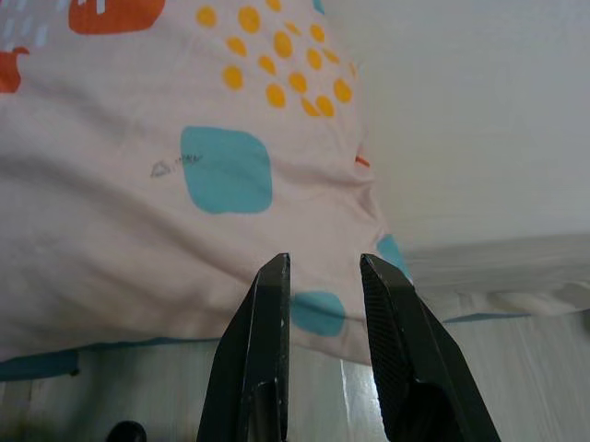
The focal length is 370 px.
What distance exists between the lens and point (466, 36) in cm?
39.4

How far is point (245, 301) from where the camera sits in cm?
8.9

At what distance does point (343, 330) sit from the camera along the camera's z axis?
0.724 ft

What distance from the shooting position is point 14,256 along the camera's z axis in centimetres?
20.1

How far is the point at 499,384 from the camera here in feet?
2.257

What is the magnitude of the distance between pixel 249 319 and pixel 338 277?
13.9 centimetres

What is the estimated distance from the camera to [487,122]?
34.8 cm

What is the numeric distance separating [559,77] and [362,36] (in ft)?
0.671

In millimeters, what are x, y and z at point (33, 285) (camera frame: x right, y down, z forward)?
(-149, 40, 207)

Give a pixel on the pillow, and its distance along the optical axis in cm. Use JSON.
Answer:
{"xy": [185, 184], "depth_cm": 19.7}

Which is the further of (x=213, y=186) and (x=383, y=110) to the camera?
(x=383, y=110)

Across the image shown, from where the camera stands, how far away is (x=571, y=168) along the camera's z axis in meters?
0.332

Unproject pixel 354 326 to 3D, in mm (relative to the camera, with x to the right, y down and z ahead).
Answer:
(35, 66, 219)

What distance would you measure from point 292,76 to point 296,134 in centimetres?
4.1

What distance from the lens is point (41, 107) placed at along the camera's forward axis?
19.7 cm

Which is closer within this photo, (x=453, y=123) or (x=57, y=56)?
(x=57, y=56)

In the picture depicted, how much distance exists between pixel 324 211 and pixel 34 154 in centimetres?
16.1

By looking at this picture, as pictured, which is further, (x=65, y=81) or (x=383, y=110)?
(x=383, y=110)
